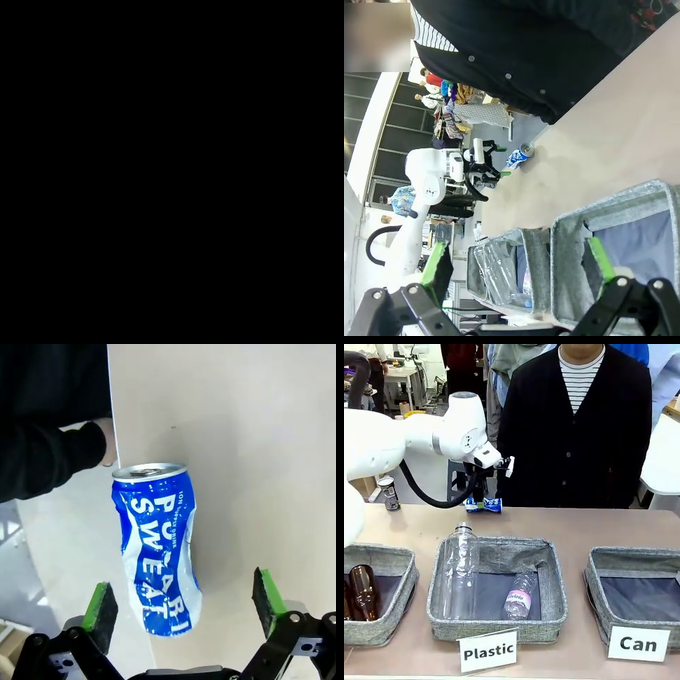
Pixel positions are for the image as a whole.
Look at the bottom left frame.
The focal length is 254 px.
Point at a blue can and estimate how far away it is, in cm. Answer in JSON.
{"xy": [157, 547], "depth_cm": 16.6}
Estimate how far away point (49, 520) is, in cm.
129.2
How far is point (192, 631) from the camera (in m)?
0.236
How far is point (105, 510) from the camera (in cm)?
120.2
